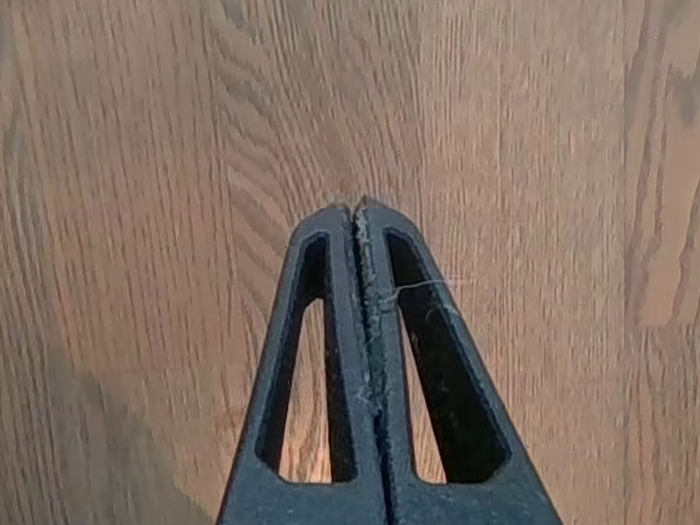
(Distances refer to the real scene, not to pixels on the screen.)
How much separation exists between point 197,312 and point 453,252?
0.557 feet

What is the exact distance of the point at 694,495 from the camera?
1.839 feet

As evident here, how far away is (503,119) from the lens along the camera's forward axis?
502 millimetres

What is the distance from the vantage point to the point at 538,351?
0.534 m

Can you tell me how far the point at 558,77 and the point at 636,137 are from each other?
0.062m

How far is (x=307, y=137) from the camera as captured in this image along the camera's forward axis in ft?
1.640

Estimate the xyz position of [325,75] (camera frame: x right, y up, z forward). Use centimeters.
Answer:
(-1.7, 11.4, 49.2)

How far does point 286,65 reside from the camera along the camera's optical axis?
49.0cm

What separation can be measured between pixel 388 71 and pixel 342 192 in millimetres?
79

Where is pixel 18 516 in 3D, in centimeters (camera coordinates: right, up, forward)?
(-23.4, -17.9, 54.6)

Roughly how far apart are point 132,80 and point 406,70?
6.62 inches

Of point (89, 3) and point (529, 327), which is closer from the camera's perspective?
point (89, 3)

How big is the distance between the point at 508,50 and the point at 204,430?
0.314 m

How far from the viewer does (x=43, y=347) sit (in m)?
0.521

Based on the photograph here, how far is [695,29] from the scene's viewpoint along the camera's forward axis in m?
0.499

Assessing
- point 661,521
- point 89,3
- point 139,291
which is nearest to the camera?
point 89,3

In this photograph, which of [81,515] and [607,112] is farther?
[81,515]

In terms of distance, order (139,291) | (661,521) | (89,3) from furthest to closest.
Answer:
(661,521) > (139,291) > (89,3)

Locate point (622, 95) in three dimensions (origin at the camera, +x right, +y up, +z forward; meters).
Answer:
(0.164, 0.102, 0.503)

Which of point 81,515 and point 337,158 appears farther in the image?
point 81,515

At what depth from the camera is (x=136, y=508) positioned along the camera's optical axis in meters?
0.548

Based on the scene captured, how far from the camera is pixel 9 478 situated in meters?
0.540

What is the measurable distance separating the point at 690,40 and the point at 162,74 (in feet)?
1.053
